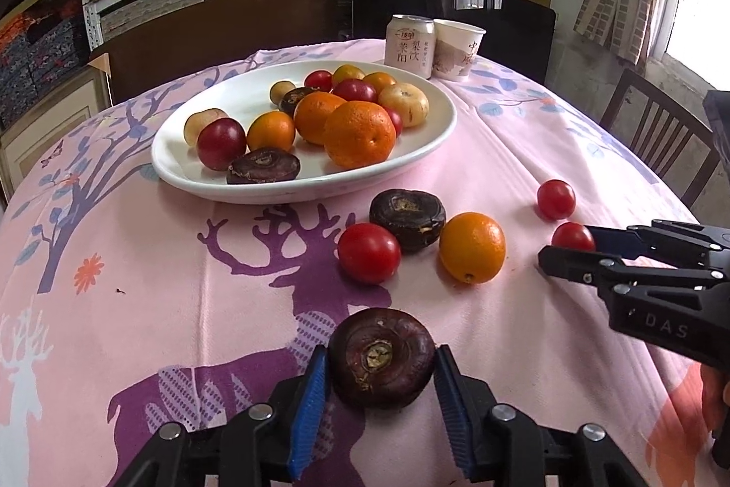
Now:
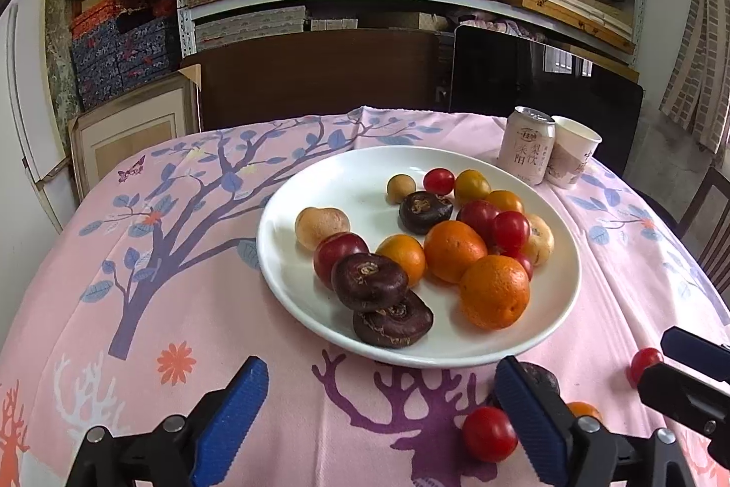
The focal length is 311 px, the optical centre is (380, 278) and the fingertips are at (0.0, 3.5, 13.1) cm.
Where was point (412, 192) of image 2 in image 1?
[289, 90]
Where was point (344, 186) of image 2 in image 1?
[232, 102]
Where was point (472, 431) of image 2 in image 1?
[346, 250]
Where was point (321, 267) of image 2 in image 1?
[202, 151]
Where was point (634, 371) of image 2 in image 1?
[541, 205]
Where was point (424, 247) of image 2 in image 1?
[294, 119]
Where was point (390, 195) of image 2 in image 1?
[273, 100]
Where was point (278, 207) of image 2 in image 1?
[171, 126]
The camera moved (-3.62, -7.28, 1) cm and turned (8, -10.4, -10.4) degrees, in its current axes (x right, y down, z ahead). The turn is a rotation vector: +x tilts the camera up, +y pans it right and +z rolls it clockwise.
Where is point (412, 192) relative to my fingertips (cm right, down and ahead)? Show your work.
In image 1: (289, 90)
Lens distortion: too large to triangulate
Depth by eye ≈ 27.8 cm
Right of the camera ≈ 2.9 cm
Down from the camera ≈ -7.9 cm
Offset = (right, down, depth) - fingertips = (2.9, -7.9, 27.8) - (0.0, 3.5, 13.1) = (2.9, -11.4, 14.7) cm
Between the fingers? no
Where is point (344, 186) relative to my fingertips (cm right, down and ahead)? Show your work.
In image 1: (232, 102)
Lens distortion: too large to triangulate
Depth by eye ≈ 29.4 cm
Right of the camera ≈ -3.6 cm
Down from the camera ≈ -9.0 cm
Offset = (right, down, depth) - fingertips = (-3.6, -9.0, 29.4) - (0.0, 3.5, 13.1) = (-3.6, -12.5, 16.3) cm
Between the fingers? no
